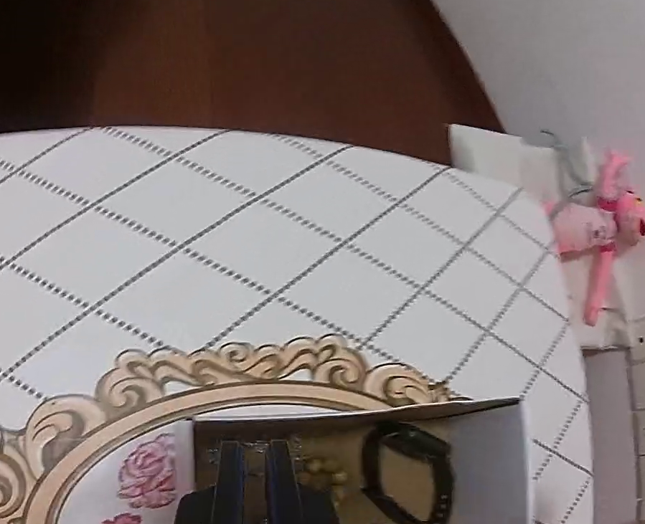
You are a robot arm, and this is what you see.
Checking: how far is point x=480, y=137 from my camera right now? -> Roughly 801 millimeters from the viewpoint.
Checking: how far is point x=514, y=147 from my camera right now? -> Roughly 810 millimeters from the viewpoint.
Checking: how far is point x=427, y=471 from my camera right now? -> Roughly 250 millimeters from the viewpoint.
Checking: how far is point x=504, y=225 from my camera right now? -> Roughly 367 millimeters from the viewpoint.
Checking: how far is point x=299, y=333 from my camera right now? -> Roughly 259 millimeters from the viewpoint.
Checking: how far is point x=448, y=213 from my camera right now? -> Roughly 345 millimeters from the viewpoint.
